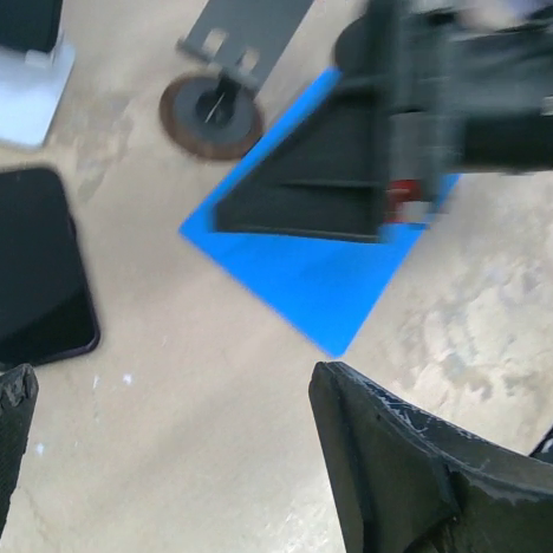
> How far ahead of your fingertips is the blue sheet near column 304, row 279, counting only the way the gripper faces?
197 mm
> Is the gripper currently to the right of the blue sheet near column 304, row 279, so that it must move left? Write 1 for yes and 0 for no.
0
